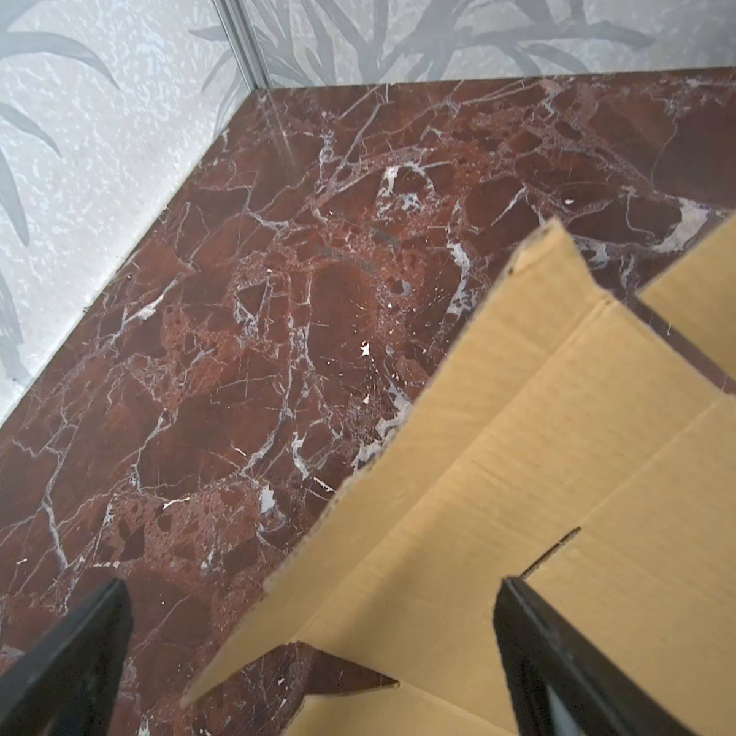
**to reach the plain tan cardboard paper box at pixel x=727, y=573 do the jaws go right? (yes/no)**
Yes

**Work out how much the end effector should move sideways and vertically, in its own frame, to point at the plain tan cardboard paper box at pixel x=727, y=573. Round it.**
It's 16 centimeters right and 5 centimeters down in the gripper's frame.

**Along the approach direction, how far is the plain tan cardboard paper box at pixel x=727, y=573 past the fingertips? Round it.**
Around 4 centimeters to go.

